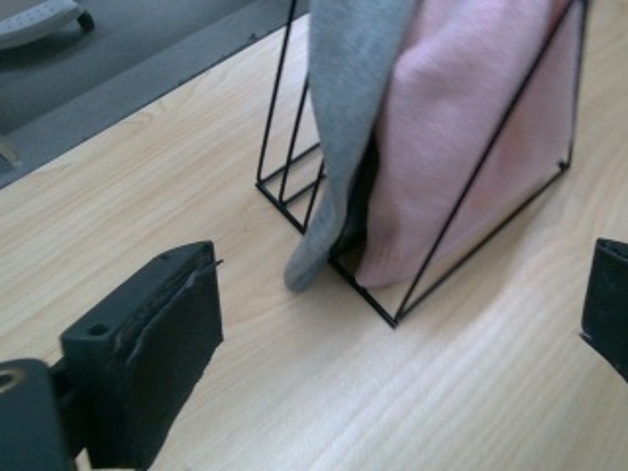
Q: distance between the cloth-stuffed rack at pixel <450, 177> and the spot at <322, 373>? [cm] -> 14.3cm.
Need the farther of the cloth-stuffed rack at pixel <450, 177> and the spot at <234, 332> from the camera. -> The spot at <234, 332>.
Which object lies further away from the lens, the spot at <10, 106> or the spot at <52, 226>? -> The spot at <10, 106>.
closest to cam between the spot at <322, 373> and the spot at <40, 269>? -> The spot at <322, 373>.
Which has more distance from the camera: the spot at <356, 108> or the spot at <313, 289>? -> The spot at <313, 289>.
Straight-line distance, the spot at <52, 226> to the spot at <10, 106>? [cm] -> 135.3cm.
